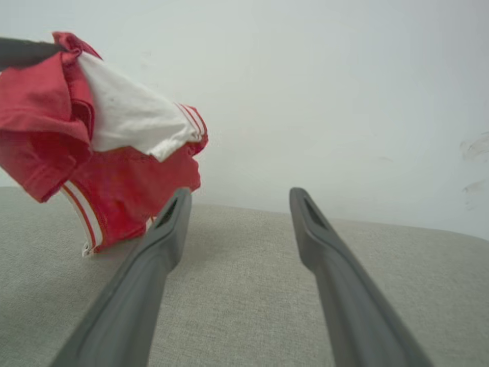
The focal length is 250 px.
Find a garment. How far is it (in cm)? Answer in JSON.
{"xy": [97, 187], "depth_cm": 26.3}
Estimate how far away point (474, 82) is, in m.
0.47
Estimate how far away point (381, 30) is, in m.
0.47
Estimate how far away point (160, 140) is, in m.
0.22
